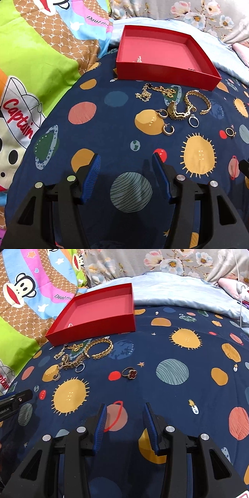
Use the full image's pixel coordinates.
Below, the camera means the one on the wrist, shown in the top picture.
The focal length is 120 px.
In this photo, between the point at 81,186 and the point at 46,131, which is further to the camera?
the point at 46,131

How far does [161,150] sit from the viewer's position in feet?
0.48

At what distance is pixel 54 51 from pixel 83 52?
8.9 cm

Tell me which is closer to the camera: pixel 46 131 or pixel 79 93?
pixel 46 131

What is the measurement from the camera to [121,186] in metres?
0.12

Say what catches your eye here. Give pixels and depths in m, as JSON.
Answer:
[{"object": "navy planet-print cover", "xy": [106, 119], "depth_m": 0.174}, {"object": "gold watch", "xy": [174, 111], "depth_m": 0.171}]

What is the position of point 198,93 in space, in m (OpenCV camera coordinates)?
(0.156, -0.065, 0.209)

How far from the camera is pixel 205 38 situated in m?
0.58

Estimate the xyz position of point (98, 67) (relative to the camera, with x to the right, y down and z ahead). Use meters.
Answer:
(-0.065, -0.144, 0.271)

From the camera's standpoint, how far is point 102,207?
0.342ft

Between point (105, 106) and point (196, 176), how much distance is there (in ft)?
0.56

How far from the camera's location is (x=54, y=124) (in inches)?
6.57

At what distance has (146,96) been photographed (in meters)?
0.20

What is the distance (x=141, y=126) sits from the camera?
16.7 centimetres

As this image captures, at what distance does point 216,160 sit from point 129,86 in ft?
0.67

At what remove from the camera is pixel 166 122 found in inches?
6.78

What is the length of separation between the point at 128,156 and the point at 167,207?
0.261 feet

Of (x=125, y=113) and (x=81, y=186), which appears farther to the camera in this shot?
(x=125, y=113)
